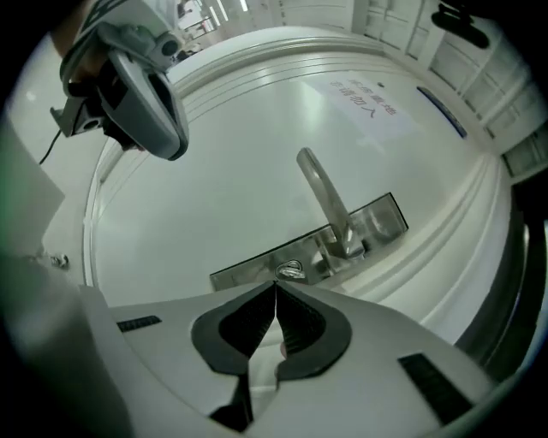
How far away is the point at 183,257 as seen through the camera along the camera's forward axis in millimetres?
209

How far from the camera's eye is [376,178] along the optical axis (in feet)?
0.605

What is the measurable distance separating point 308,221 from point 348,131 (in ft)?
0.675

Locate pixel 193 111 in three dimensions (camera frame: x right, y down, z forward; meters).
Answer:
(-0.277, -0.358, 0.317)

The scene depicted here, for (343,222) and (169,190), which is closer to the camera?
(343,222)

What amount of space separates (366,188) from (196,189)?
31.5cm

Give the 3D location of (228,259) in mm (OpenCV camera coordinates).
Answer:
(-77, 69, 197)

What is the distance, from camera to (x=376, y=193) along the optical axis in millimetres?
180

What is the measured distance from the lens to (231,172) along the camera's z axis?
231mm

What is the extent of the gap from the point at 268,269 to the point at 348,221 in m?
0.124

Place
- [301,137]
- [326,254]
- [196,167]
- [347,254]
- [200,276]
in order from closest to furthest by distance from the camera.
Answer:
1. [347,254]
2. [326,254]
3. [200,276]
4. [301,137]
5. [196,167]

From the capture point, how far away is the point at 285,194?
205 mm

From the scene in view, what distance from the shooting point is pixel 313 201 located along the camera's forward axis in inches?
7.66

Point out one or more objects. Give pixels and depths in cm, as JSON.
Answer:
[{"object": "metal lock plate", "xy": [380, 217], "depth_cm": 16.7}, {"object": "key", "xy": [291, 270], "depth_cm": 17.0}]

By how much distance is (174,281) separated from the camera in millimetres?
202

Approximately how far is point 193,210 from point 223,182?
0.270ft

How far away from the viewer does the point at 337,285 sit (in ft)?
0.520
